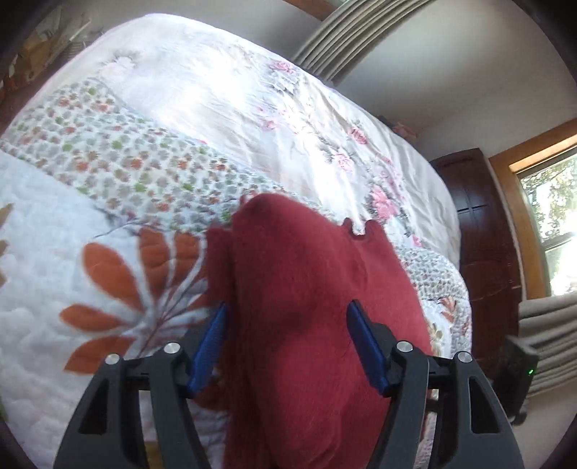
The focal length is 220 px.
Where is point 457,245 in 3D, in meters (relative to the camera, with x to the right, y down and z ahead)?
(0.893, 0.000, 0.927)

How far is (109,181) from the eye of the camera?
0.484ft

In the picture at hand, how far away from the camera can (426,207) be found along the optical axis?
860 millimetres

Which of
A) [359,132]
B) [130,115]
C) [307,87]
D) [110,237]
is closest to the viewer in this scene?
[110,237]

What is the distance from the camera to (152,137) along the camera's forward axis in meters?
0.200

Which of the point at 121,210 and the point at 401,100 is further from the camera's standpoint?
the point at 401,100

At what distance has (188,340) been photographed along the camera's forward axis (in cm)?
8.0

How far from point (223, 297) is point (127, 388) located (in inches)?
3.95

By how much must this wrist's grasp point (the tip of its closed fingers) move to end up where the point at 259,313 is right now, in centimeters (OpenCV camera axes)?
(-1.9, 0.9, 0.7)

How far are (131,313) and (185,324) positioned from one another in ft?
0.123

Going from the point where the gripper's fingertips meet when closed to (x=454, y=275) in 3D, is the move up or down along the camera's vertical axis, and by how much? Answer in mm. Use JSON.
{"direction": "down", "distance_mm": 51}

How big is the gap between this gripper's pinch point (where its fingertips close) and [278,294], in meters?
0.012

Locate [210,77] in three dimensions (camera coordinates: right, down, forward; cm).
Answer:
(-23.6, -51.1, 49.5)

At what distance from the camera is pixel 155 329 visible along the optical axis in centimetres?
11.4

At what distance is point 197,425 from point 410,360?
0.151 meters

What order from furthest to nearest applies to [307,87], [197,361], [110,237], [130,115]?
[307,87]
[130,115]
[110,237]
[197,361]

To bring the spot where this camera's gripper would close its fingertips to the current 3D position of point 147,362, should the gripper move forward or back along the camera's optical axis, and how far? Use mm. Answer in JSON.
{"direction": "back", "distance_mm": 64}

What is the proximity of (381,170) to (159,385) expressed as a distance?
0.895 meters

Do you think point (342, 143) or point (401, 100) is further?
point (401, 100)

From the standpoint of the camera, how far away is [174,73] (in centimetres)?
43.1

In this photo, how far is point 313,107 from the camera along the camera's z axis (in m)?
0.691

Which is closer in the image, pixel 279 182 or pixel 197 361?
pixel 197 361

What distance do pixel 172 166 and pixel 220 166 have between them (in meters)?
0.076

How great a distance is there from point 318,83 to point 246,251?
0.923m

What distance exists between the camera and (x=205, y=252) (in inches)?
6.56

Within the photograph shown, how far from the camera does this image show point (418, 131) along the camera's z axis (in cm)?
155.6

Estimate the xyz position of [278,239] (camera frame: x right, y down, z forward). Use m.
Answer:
(-0.007, -0.005, 0.157)
